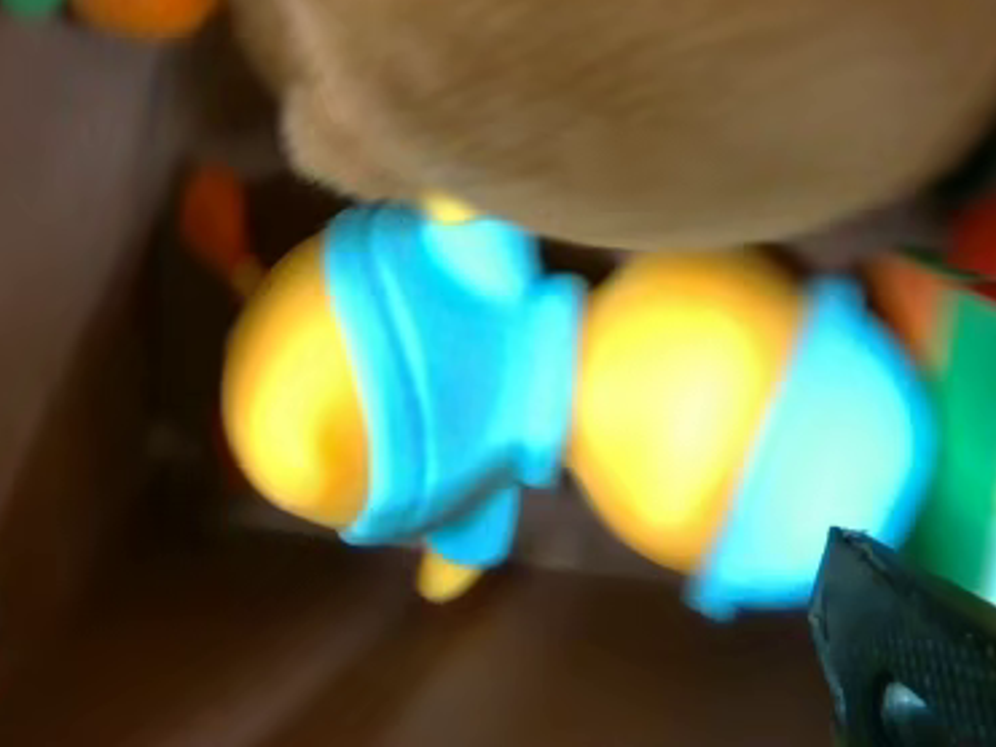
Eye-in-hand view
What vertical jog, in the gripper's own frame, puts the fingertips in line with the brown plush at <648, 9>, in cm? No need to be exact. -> up: 6 centimeters
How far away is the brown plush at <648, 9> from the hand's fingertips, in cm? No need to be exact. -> 6 centimeters
